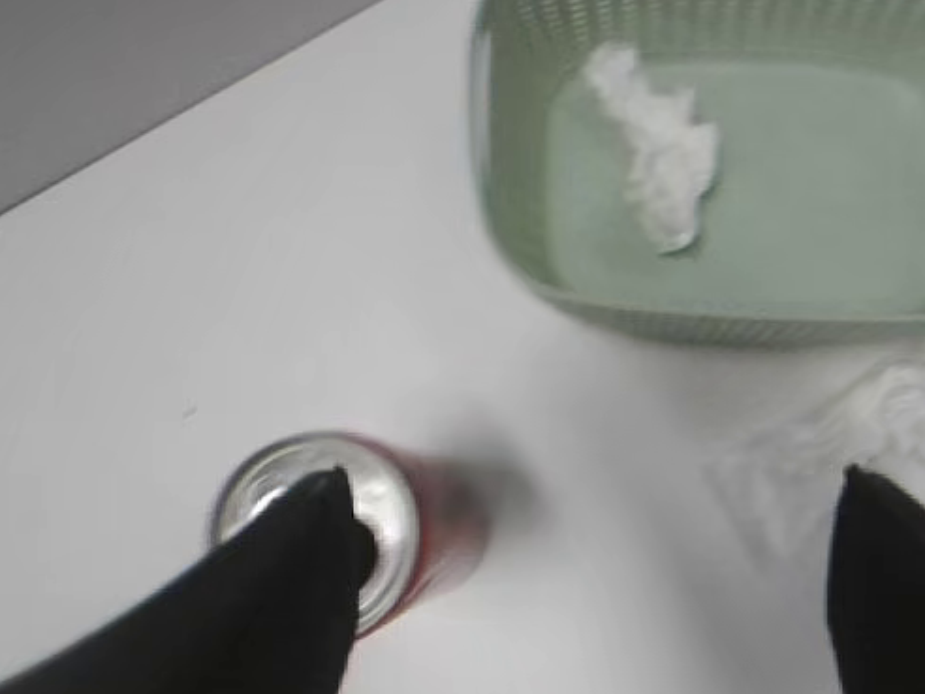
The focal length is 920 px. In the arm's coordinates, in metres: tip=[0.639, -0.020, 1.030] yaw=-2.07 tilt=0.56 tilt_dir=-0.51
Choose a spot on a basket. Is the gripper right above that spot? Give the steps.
Basket: pixel (799, 296)
Spot straight below the gripper: (580, 504)
Gap right in the picture: about 0.095 m
Gap up in the picture: about 0.089 m
Picture right, in the arm's axes = (cos(yaw), sin(yaw)) = (cos(-2.07), sin(-2.07)) = (-0.479, -0.878)
Picture up, in the arm's axes = (-sin(yaw), cos(yaw)) = (0.878, -0.479)
Move = gap right * picture right + gap up * picture up = 0.095 * (-0.479, -0.878) + 0.089 * (0.878, -0.479) = (0.033, -0.126) m
New position = tip + move = (0.639, -0.020) + (0.033, -0.126) = (0.672, -0.146) m
Length of the move = sqrt(0.033^2 + (-0.126)^2) = 0.130 m
Lined up (within 0.02 m)? 0.130 >= 0.02, so no
